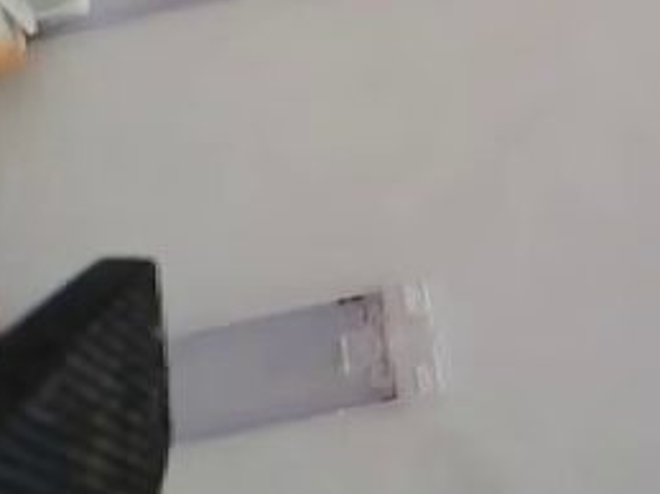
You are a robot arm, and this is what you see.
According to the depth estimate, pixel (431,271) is 0.412 metres from the camera.
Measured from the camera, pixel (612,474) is 0.390 metres away.
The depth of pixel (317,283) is 0.420 metres.
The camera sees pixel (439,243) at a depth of 0.413 metres.
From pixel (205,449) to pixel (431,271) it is 0.092 metres.
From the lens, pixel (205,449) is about 0.422 metres away.
